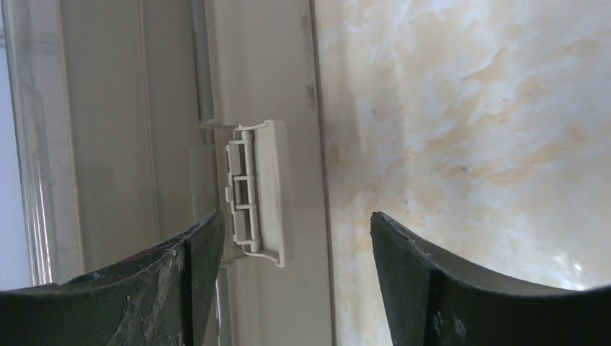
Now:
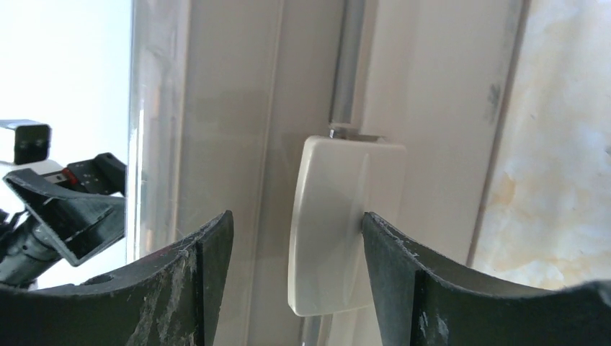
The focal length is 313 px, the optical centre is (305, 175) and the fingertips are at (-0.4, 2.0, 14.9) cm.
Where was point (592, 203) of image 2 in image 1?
[374, 143]
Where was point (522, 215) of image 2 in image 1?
[347, 166]
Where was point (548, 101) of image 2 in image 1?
[340, 91]
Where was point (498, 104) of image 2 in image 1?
[315, 98]
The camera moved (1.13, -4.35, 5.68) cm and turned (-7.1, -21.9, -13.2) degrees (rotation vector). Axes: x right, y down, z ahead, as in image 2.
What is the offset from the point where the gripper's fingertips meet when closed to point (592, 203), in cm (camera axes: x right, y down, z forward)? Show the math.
Match in image 1: (374, 143)
Lens distortion: small
Corrected for the turn = (374, 143) rotated by (7.1, 21.9, 13.2) degrees = (533, 129)
Parallax in y = 129 - 203 = -74 px
Pixels from centre = 129 - 175 = -46 px
Depth = (focal length × move down - pixels from centre × move ahead) / parallax = (313 × (-4.35) - (-46) × 5.68) / (-74) = (-1361.55 - (-261.28)) / (-74) = -1100.27 / (-74) = 14.9 cm
Right of the camera ≈ 13.9 cm
Down from the camera ≈ 1.4 cm
Offset = (right, down, depth) - fingertips = (13.9, 1.4, 14.9) - (-0.4, 2.0, 14.9) = (14.3, -0.6, 0.0) cm
Would the fingertips close on that exact spot? no
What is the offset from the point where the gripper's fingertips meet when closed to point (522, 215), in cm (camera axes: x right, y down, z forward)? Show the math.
Match in image 1: (347, 166)
Lens distortion: small
Corrected for the turn = (347, 166) rotated by (7.1, 21.9, 13.2) degrees = (489, 149)
Parallax in y = 149 - 215 = -66 px
Pixels from centre = 149 - 175 = -26 px
Depth = (focal length × move down - pixels from centre × move ahead) / parallax = (313 × (-4.35) - (-26) × 5.68) / (-66) = (-1361.55 - (-147.68)) / (-66) = -1213.87 / (-66) = 18.4 cm
Right of the camera ≈ 13.0 cm
Down from the camera ≈ 2.4 cm
Offset = (right, down, depth) - fingertips = (13.0, 2.4, 18.4) - (-0.4, 2.0, 14.9) = (13.4, 0.4, 3.5) cm
Would the fingertips close on that exact spot? no
